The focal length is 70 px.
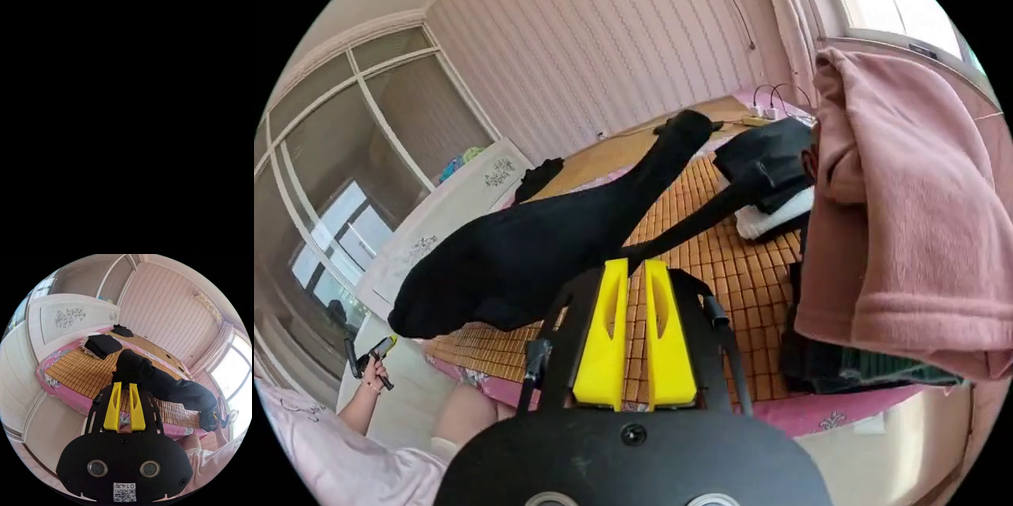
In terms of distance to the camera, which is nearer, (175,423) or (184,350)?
(175,423)

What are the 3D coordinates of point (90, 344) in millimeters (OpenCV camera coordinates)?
(-305, -325, 533)

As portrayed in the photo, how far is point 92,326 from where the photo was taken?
0.841 metres

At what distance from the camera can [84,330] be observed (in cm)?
76.3

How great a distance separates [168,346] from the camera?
185.5cm

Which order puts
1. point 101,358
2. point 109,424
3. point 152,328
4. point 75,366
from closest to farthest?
point 109,424, point 75,366, point 101,358, point 152,328

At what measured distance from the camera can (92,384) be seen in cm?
43.4

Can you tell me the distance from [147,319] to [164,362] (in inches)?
53.72

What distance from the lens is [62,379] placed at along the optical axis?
1.213 feet

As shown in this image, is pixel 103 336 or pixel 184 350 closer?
pixel 103 336

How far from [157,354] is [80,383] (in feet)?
4.575

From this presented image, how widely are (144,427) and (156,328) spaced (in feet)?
7.585

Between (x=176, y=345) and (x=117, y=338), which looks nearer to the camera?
(x=117, y=338)

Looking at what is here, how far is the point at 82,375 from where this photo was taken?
0.446 meters

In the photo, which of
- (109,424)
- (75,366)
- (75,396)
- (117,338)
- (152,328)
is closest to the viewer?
(109,424)

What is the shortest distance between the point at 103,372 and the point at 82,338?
0.699m

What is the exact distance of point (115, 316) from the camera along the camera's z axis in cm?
134.0

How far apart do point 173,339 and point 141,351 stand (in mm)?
1463

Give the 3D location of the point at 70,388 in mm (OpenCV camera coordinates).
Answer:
(-338, 36, 365)

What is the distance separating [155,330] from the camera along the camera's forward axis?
5.468 feet

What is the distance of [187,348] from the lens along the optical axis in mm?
1668

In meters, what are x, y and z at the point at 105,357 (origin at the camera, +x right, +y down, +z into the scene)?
(-0.181, -0.216, 0.593)

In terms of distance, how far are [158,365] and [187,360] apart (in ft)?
6.208
